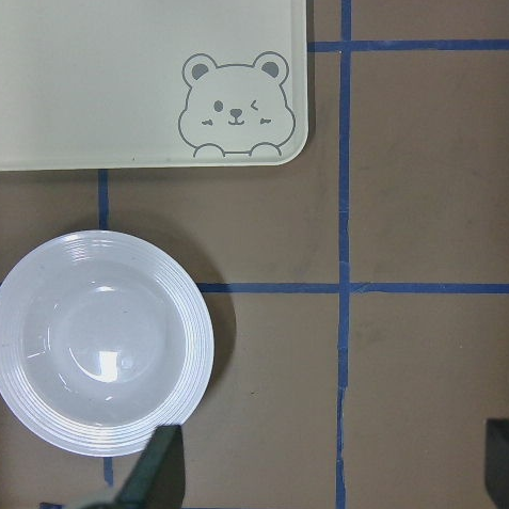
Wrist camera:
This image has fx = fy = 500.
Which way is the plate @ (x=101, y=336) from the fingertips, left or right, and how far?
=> 0.210 m left
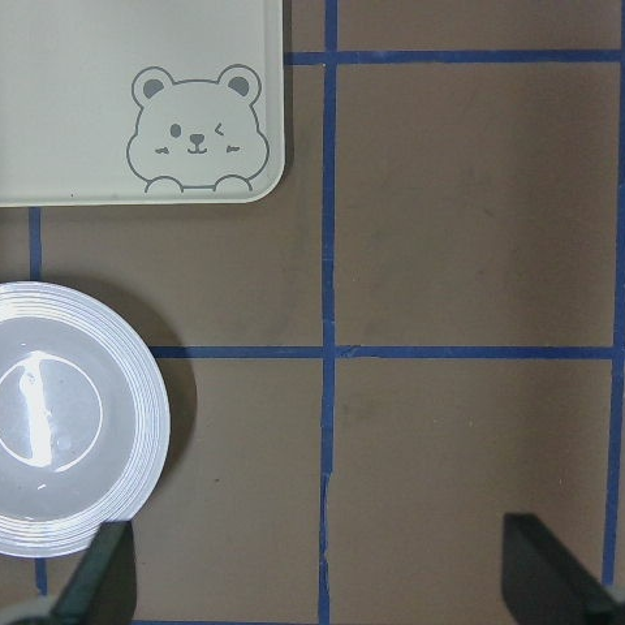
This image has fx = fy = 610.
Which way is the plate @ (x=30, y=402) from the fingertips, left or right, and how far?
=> 0.213 m left
